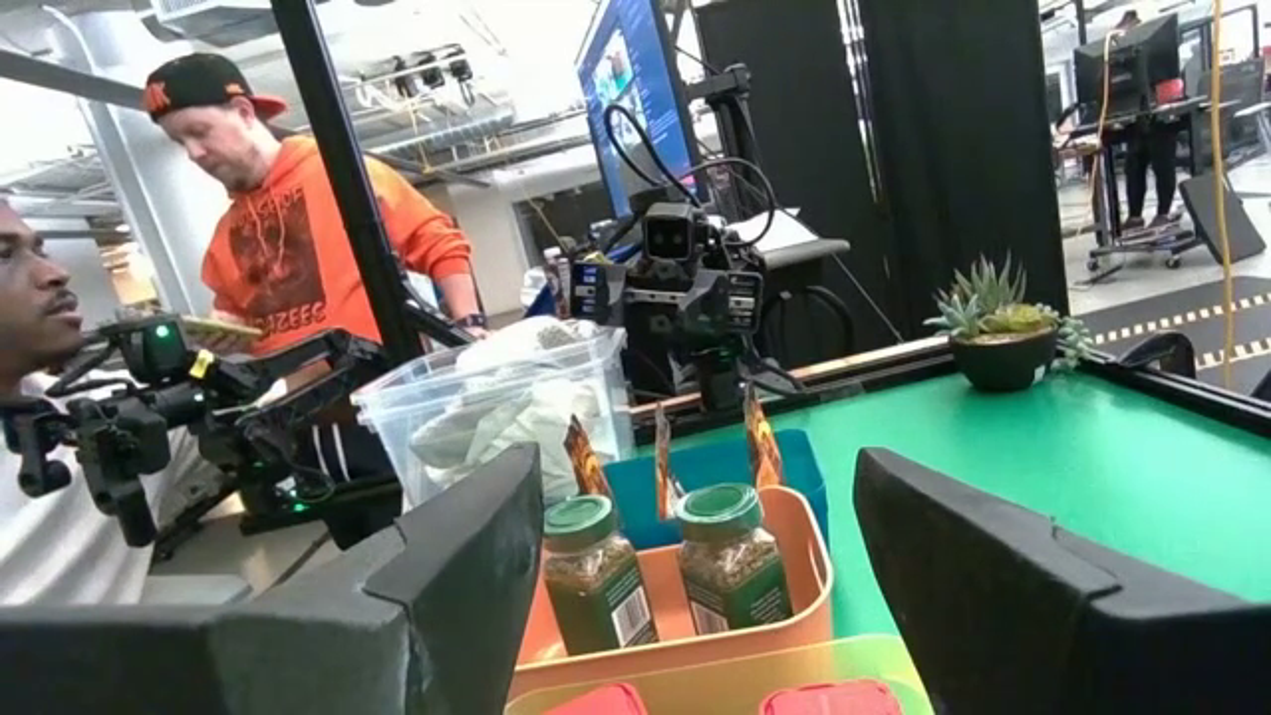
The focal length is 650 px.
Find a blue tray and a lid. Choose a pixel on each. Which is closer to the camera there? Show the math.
Blue tray: at (707, 465), depth ≈ 54.3 cm
Lid: at (717, 513), depth ≈ 32.3 cm
Depths: 32.3 < 54.3
Closer: lid
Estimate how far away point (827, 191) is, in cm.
245.3
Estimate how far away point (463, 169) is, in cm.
475.6
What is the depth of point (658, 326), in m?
0.633
